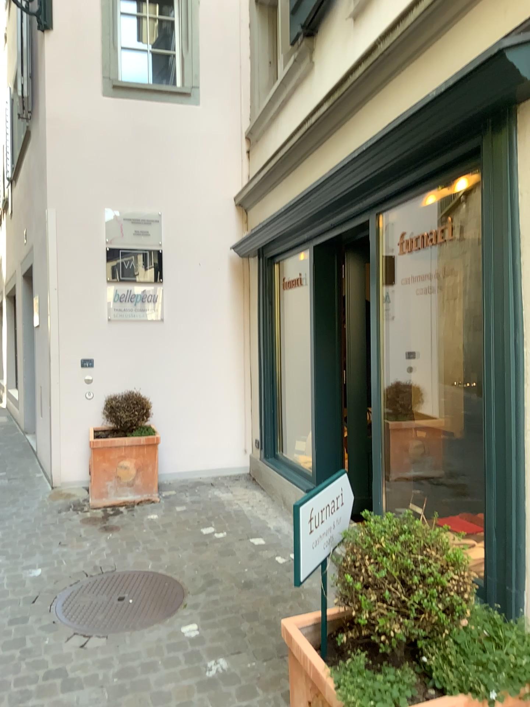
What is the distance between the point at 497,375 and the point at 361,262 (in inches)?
88.4

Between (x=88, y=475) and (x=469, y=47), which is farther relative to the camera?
(x=88, y=475)

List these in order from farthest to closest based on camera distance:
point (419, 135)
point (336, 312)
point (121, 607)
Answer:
point (336, 312)
point (121, 607)
point (419, 135)

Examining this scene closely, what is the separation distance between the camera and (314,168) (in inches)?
151

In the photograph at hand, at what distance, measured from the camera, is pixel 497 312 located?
2086mm

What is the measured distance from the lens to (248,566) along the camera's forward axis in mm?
3570

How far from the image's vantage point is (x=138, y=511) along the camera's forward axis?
459 cm

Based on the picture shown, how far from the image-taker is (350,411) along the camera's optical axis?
430 cm

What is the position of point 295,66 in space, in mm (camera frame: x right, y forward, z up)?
(215, 4316, 2092)

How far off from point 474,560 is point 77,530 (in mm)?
3241

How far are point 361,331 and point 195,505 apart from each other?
1935mm

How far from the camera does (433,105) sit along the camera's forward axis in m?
2.13

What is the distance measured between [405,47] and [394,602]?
2.24 m

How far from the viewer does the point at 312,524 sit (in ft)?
5.81

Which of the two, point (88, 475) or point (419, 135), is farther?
point (88, 475)

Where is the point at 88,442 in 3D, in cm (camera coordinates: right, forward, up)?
(-146, 484, -74)

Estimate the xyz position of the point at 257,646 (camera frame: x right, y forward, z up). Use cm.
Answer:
(-4, 273, -137)

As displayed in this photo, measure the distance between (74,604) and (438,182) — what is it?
2840mm

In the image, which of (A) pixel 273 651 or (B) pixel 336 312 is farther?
(B) pixel 336 312

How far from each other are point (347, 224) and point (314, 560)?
2292 mm

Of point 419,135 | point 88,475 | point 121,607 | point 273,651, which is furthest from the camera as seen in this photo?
point 88,475

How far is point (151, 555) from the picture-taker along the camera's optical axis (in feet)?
12.4

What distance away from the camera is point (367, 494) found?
167 inches
